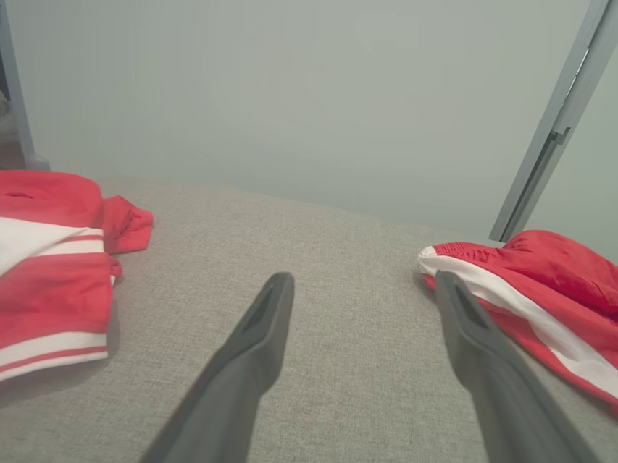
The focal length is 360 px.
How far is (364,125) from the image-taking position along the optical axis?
650 mm

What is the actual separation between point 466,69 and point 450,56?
0.04 metres

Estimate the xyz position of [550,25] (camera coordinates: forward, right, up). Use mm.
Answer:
(536, 391, 342)

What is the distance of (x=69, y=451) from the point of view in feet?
0.57

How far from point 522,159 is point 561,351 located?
0.51m

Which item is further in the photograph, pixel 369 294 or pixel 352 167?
pixel 352 167

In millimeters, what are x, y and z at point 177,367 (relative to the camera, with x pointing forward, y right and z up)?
(216, -76, -80)

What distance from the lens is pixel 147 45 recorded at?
643mm

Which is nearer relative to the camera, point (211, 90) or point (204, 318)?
point (204, 318)

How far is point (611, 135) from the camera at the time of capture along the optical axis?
58.9 cm

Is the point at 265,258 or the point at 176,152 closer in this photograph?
the point at 265,258

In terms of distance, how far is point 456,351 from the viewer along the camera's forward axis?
76 mm

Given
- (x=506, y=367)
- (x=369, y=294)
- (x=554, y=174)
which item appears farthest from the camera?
(x=554, y=174)

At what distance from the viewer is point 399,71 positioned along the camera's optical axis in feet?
1.98

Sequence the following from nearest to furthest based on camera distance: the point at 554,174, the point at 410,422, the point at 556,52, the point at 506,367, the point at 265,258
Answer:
1. the point at 506,367
2. the point at 410,422
3. the point at 265,258
4. the point at 556,52
5. the point at 554,174

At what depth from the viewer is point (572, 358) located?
0.23 meters

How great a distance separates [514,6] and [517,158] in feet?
0.83

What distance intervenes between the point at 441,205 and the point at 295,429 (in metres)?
0.60

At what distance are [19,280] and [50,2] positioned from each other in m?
0.62

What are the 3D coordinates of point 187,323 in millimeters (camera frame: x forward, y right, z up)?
(246, -79, -61)

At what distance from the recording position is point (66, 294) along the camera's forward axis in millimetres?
218

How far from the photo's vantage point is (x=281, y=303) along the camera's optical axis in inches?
3.53

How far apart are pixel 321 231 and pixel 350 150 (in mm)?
334
